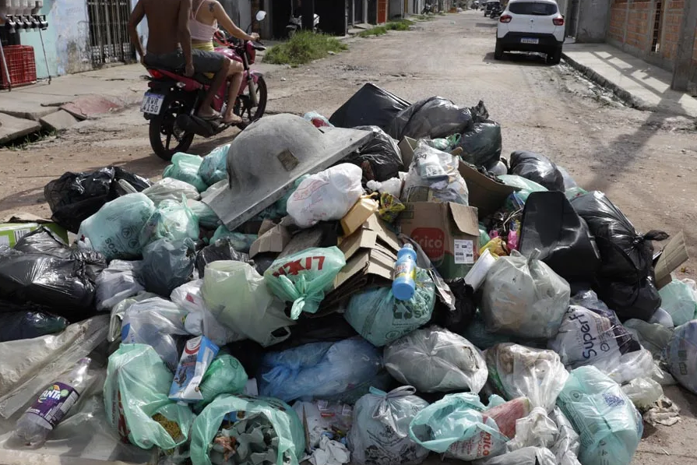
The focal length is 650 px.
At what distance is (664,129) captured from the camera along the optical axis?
8002 millimetres

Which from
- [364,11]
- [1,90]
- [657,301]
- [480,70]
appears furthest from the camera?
[364,11]

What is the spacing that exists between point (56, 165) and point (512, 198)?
4.26 metres

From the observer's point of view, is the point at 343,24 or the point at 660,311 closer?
the point at 660,311

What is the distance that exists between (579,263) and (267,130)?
1.82m

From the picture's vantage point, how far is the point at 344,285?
2.61 meters

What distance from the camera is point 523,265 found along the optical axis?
2783mm

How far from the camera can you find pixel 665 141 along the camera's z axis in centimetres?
734

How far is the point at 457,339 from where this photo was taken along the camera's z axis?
8.45 ft

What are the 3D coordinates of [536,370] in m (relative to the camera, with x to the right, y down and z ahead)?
(0.72, 0.52, 2.52)

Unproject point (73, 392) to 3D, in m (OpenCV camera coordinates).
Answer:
(-1.02, 0.59, 2.40)

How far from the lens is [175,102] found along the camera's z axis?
583 centimetres

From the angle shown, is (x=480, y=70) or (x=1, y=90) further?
(x=480, y=70)

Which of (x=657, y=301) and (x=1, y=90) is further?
(x=1, y=90)

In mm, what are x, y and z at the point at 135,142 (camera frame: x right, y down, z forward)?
(-2282, -966, 6858)

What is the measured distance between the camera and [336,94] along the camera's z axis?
32.3 feet

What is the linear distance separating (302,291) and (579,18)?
71.8 feet

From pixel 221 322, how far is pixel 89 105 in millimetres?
6723

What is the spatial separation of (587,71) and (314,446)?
13.1m

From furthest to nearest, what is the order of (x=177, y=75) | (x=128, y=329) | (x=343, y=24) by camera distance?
(x=343, y=24) > (x=177, y=75) > (x=128, y=329)

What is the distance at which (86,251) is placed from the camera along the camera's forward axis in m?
3.24

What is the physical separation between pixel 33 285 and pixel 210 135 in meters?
3.30

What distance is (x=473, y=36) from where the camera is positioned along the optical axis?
26447 millimetres
